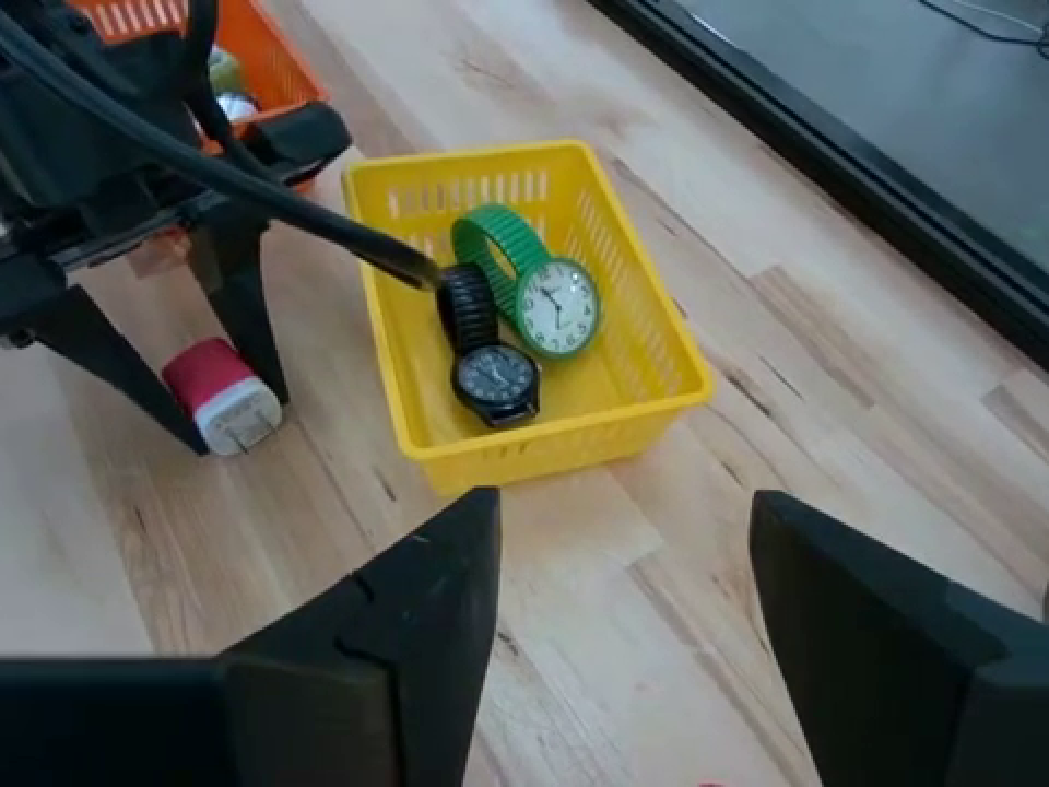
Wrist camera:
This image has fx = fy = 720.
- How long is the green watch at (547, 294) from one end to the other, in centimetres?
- That's around 7.7 cm.
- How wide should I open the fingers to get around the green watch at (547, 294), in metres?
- Approximately 0.031 m.
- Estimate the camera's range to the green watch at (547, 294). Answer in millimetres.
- 306 mm, roughly.
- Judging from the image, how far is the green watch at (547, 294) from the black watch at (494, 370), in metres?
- It comes to 0.040 m.
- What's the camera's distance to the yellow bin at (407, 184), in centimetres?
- It's 31.6 cm away.
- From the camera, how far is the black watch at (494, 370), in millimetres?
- Its depth is about 299 mm.
